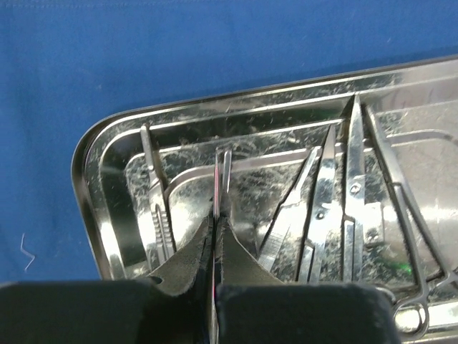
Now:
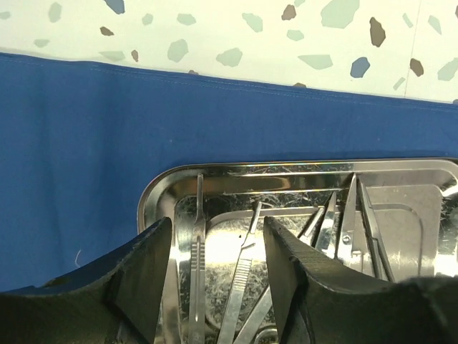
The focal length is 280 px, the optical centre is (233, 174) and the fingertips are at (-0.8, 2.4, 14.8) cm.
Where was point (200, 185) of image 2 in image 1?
[145, 139]
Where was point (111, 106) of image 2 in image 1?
[17, 52]
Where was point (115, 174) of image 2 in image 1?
[42, 139]
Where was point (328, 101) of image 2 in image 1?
out of view
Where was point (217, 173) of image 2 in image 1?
[165, 121]
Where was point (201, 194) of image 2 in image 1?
[149, 151]
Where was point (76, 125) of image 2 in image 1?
out of view
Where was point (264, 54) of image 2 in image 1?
out of view
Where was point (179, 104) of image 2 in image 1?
[100, 36]
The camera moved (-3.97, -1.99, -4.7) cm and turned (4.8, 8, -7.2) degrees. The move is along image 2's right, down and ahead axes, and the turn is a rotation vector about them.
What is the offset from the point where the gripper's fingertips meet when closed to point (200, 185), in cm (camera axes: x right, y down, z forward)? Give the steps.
Match in image 1: (145, 139)
Lens distortion: small
With the camera's turn undone = (145, 139) rotated by (-4.8, -8, 7.2) degrees = (105, 148)
Shift in x = 105 - 200 = -95 px
Pixels from centre = 105 - 233 = -128 px
Depth = (focal length * move right - pixels from centre * move ahead) / shift = (280 * (-3.97) - (-128) * (-4.7)) / (-95) = (-1111.6 - 601.6) / (-95) = -1713.2 / (-95) = 18.0 cm
Right of the camera = (x - centre x) * depth / focal length = (200 - 233) * 18.0 / 280 = -2.1 cm
Down from the camera = (y - centre y) * depth / focal length = (185 - 174) * 18.0 / 280 = 0.7 cm
Offset = (right, down, depth) - fingertips = (-2.1, 0.7, 18.0) - (-0.8, 2.4, 14.8) = (-1.3, -1.7, 3.2) cm
Between the fingers? no
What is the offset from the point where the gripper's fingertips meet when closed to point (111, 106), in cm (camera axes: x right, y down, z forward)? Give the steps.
Match in image 1: (17, 52)
Lens distortion: small
With the camera's turn undone = (17, 52) rotated by (-4.8, -8, 7.2) degrees = (-25, 35)
Shift in x = -25 - 111 = -136 px
Pixels from centre = -25 - 233 = -258 px
Depth = (focal length * move right - pixels from centre * move ahead) / shift = (280 * (-3.97) - (-258) * (-4.7)) / (-136) = (-1111.6 - 1212.6) / (-136) = -2324.2 / (-136) = 17.1 cm
Right of the camera = (x - centre x) * depth / focal length = (111 - 233) * 17.1 / 280 = -7.5 cm
Down from the camera = (y - centre y) * depth / focal length = (106 - 174) * 17.1 / 280 = -4.2 cm
Offset = (right, down, depth) - fingertips = (-7.5, -4.2, 17.1) - (-0.8, 2.4, 14.8) = (-6.7, -6.6, 2.3) cm
Between the fingers? no
